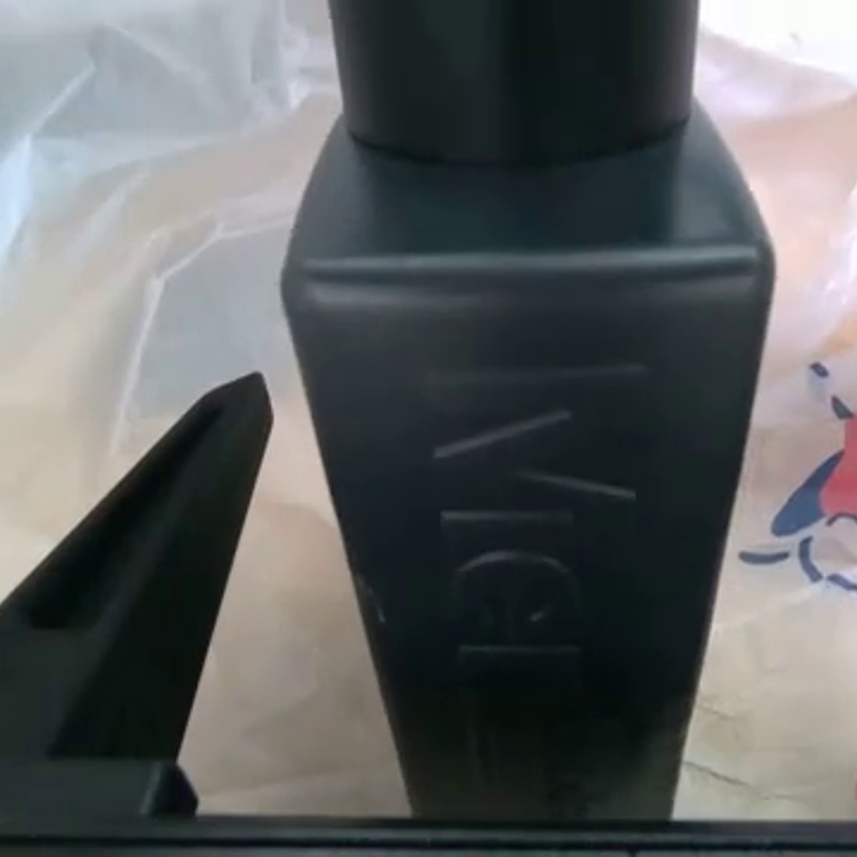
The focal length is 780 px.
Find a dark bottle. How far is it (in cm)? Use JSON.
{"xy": [529, 270], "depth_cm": 5.5}
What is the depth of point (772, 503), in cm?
15.5
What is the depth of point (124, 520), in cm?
8.9
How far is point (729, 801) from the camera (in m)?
0.11
